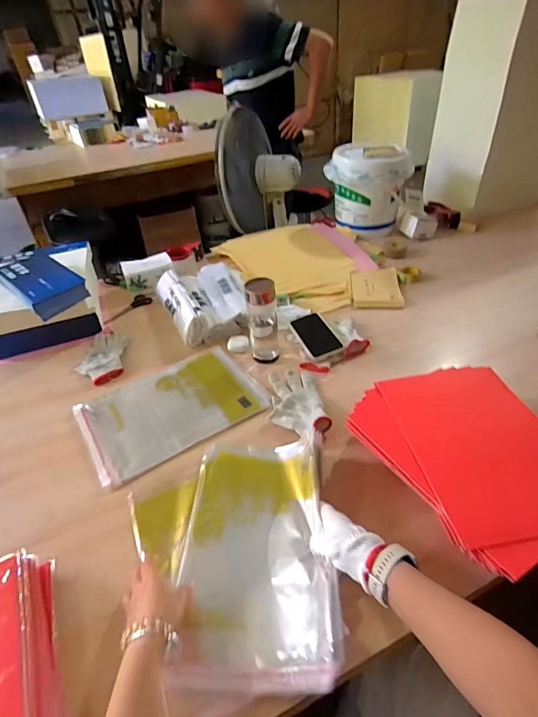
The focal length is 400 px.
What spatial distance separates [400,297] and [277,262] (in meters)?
0.394

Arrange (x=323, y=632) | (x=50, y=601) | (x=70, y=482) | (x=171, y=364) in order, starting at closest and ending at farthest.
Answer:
(x=323, y=632) < (x=50, y=601) < (x=70, y=482) < (x=171, y=364)

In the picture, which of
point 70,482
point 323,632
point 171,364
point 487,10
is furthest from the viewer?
point 487,10

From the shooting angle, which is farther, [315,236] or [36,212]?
[36,212]

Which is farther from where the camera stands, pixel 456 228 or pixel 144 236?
pixel 144 236

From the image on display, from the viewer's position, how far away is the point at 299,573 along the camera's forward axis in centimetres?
53.6

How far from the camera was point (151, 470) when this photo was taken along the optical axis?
0.696 m

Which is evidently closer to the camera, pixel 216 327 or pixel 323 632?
pixel 323 632

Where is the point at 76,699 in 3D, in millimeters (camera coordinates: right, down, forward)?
(-220, 391, 460)

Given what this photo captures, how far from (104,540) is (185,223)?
2406mm

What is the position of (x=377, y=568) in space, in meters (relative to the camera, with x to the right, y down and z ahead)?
(0.125, 0.240, 0.459)

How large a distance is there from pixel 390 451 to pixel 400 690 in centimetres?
31.9

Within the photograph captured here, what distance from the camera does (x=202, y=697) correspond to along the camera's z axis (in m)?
0.450

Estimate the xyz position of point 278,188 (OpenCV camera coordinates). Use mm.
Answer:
(36, -625, 1472)

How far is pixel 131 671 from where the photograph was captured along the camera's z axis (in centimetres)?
38.7

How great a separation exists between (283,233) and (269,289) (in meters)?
0.642

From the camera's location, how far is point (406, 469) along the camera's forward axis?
56.4 cm

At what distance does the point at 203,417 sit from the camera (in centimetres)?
78.7

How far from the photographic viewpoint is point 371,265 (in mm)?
1223

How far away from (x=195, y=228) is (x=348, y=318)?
1.962 metres

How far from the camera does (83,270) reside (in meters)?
1.091

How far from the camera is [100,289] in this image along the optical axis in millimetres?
1194

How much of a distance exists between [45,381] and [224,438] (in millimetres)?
467
